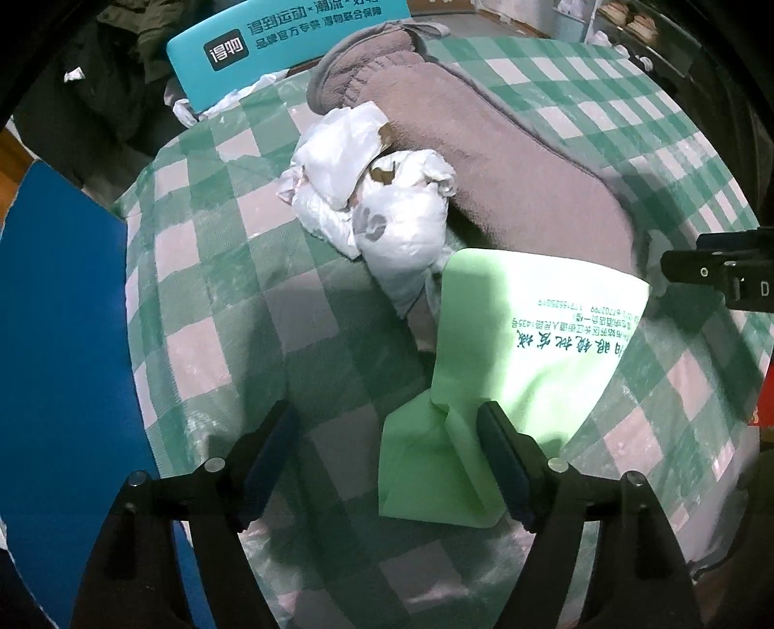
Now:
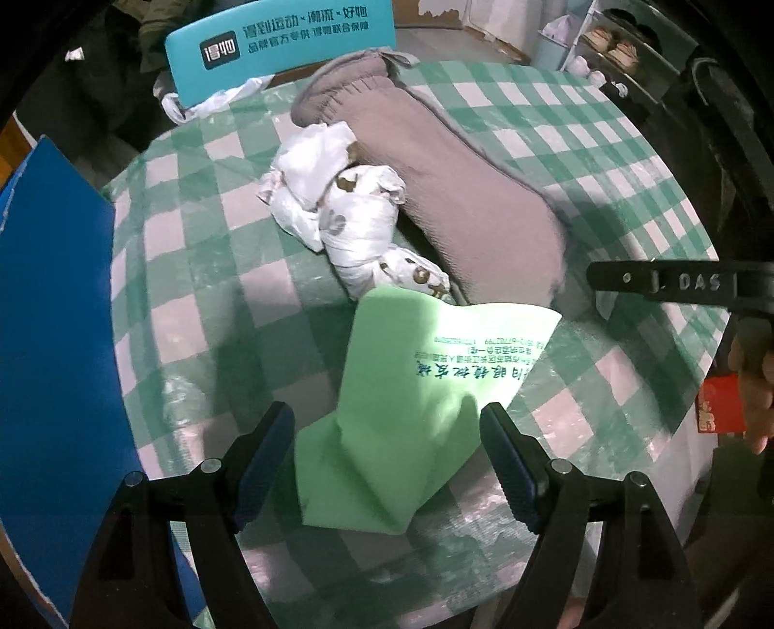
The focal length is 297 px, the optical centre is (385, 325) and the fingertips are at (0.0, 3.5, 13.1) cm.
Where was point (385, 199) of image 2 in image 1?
[432, 191]
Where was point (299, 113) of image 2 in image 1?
[317, 98]
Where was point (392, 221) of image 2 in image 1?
[443, 219]
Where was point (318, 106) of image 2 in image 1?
[338, 88]
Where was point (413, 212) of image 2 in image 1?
[467, 205]
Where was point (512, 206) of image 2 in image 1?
[574, 193]
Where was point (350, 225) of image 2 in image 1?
[392, 227]
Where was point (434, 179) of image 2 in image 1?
[486, 164]
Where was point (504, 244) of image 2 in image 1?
[572, 238]
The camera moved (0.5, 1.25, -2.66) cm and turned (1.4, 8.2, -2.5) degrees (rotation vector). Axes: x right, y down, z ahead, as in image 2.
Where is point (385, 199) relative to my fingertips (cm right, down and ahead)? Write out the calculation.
Match in image 1: (432, 191)
Lens distortion: too large to triangulate
Depth ≈ 12.9 cm
Right of the camera ≈ 0.0 cm
Down from the camera ≈ -5.9 cm
From the fingertips = (right, down, depth) - fingertips = (0.0, -5.9, 12.9) - (0.0, 3.5, 13.1) = (0.0, -9.4, -0.2) cm
Between the fingers? no
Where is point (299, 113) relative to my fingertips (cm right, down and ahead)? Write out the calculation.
Match in image 1: (317, 98)
Lens distortion: too large to triangulate
Depth ≈ 15.2 cm
Right of the camera ≈ -5.6 cm
Down from the camera ≈ -13.9 cm
From the fingertips = (right, down, depth) - fingertips = (-5.6, -13.9, 15.2) - (0.0, 3.5, 13.1) = (-5.6, -17.4, 2.1) cm
Between the fingers? no
